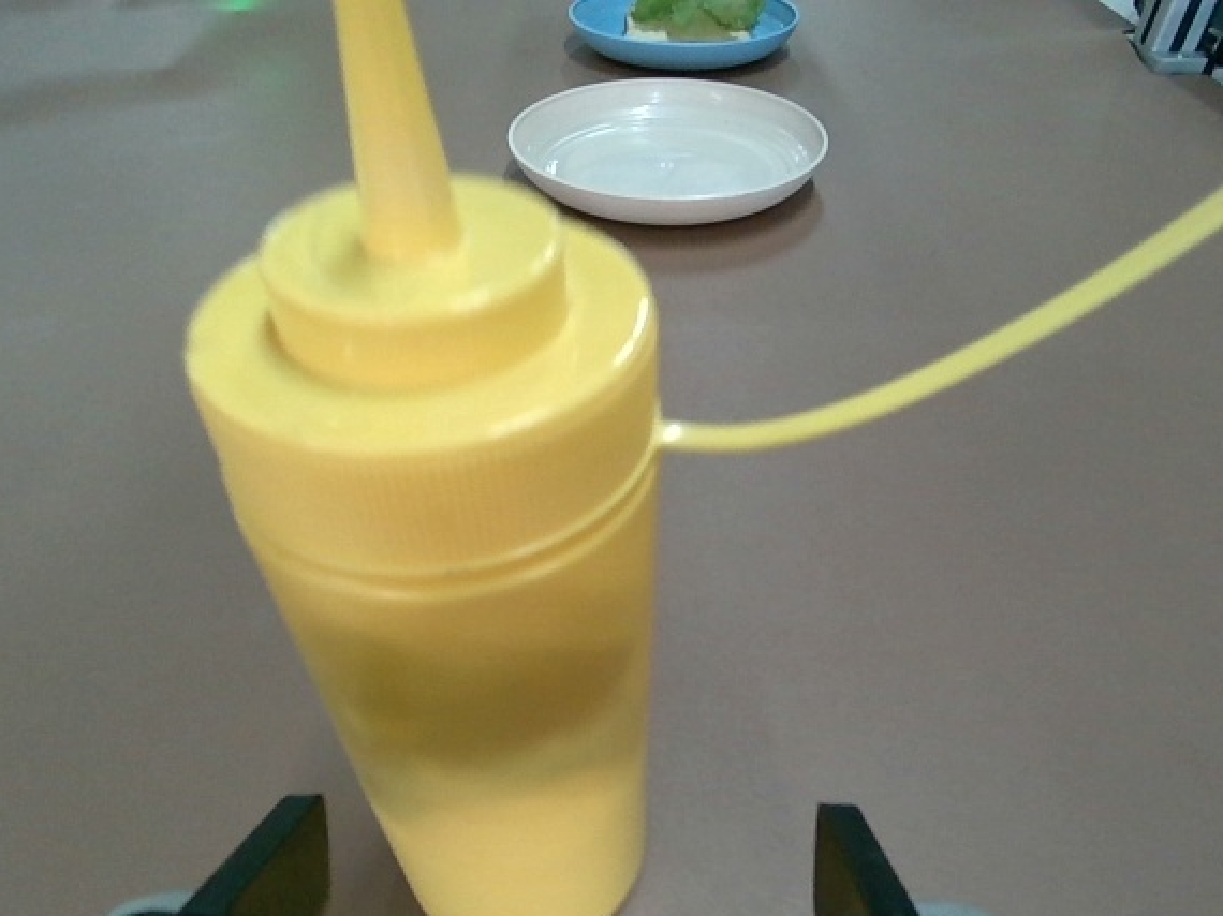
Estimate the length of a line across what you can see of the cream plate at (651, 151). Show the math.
Actual size ~ 19.6 cm
Edges: (511, 151), (824, 151)
Size in pixels = 824 - 511 = 313 px
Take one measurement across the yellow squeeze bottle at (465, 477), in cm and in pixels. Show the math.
Actual size ~ 5.7 cm
Edges: (224, 477), (655, 477)
Size in pixels = 655 - 224 = 431 px
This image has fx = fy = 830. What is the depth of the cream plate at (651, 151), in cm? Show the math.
Depth = focal length * actual size / size in pixels = 830 * 19.6 / 313 = 52.0 cm
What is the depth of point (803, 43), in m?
0.718
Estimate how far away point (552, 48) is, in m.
0.712
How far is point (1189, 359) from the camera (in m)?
0.379
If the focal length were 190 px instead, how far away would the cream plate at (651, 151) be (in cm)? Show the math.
Depth = focal length * actual size / size in pixels = 190 * 19.6 / 313 = 11.9 cm
